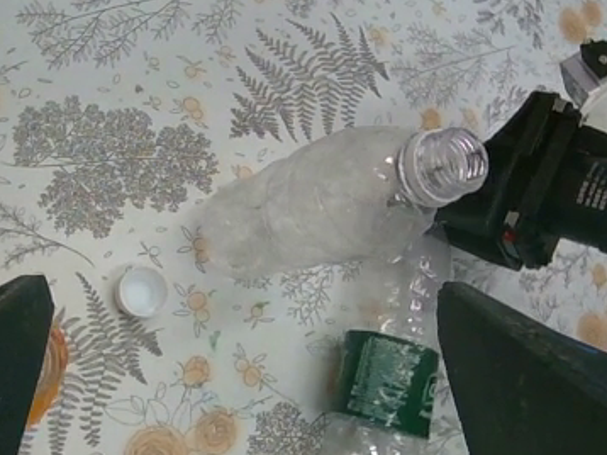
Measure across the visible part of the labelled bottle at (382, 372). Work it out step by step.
Actual size ≈ 5.9 cm
Endpoints: (341, 365), (435, 382)
Apparent size = √((435 − 341)² + (382 − 365)²) = 96 px
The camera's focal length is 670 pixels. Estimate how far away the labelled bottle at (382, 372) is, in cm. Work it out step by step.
Distance = focal length × actual size ÷ apparent size = 670 × 5.9 ÷ 96 = 41.2 cm
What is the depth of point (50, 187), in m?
0.399
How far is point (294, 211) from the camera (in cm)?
34.3
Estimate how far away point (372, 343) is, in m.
0.423
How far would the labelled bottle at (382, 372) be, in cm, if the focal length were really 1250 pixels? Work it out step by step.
Distance = focal length × actual size ÷ apparent size = 1250 × 5.9 ÷ 96 = 76.8 cm
